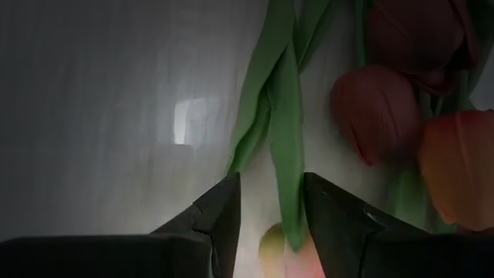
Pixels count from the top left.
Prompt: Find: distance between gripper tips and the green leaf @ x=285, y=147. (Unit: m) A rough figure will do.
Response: 0.02m

